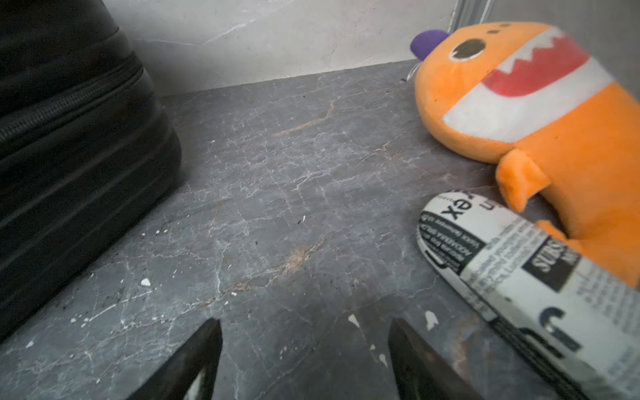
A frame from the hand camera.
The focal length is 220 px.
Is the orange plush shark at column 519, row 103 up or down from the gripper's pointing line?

up

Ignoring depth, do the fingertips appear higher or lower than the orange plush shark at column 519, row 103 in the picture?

lower

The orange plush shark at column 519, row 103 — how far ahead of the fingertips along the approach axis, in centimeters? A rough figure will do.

around 11 cm

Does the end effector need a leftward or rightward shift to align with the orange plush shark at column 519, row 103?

right

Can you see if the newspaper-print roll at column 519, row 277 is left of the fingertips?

no

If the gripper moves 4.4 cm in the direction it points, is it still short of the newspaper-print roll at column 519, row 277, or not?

no

